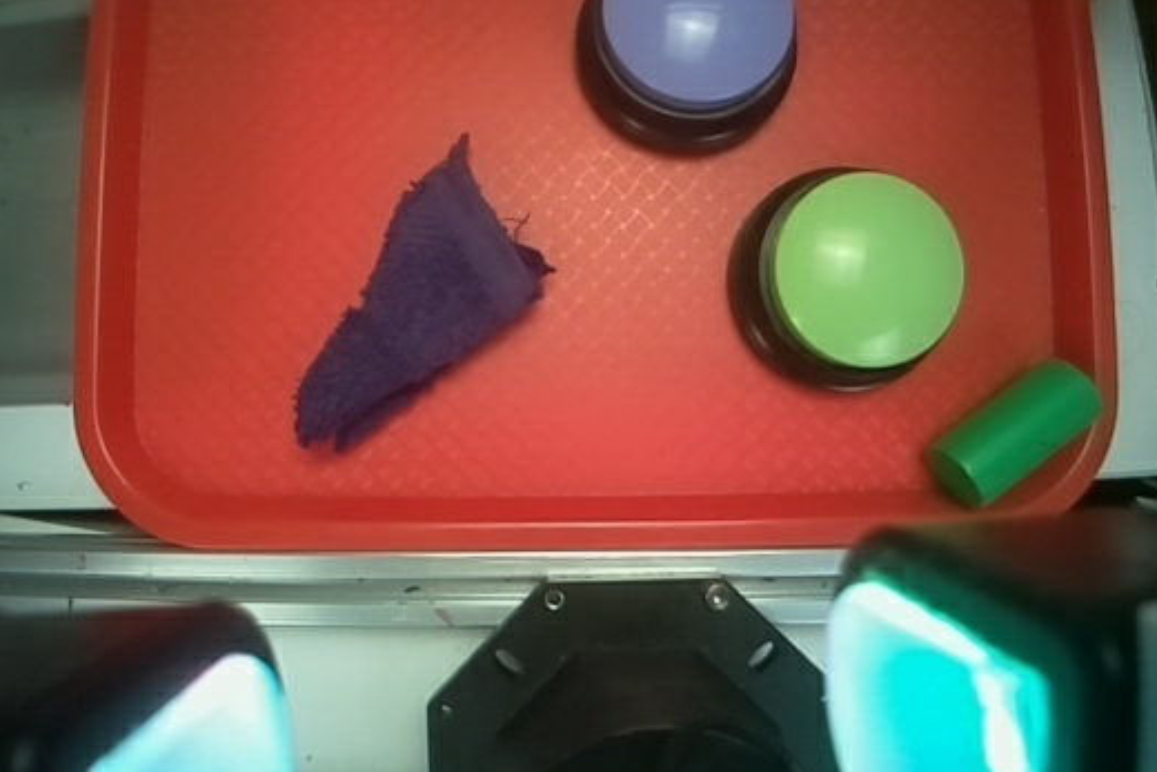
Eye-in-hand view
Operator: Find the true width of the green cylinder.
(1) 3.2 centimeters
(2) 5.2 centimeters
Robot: (1)
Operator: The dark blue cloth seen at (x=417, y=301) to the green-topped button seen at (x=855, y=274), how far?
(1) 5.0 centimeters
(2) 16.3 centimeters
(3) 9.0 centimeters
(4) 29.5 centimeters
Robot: (2)
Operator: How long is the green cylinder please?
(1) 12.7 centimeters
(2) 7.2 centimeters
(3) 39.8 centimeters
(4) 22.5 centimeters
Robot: (2)
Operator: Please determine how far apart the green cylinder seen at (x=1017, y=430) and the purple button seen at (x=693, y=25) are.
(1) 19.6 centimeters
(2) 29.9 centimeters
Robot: (1)
